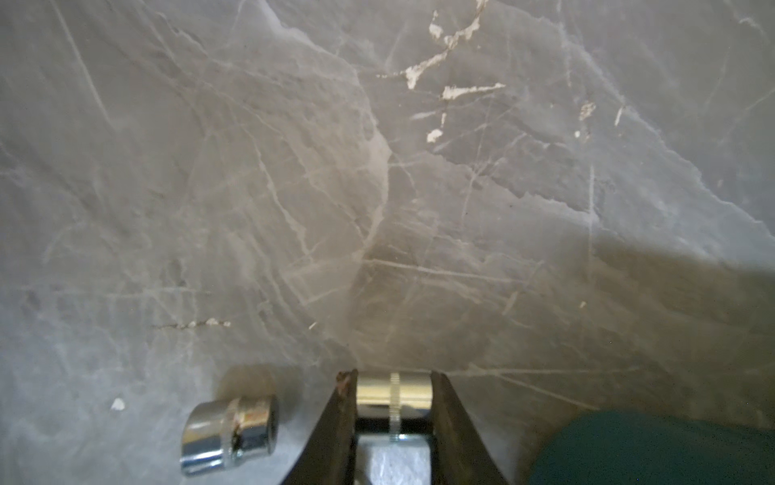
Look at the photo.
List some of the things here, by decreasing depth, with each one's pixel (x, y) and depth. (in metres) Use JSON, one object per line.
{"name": "silver metal cylinder", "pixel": [217, 435], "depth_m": 0.087}
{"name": "silver metal cylinder", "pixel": [394, 406], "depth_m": 0.079}

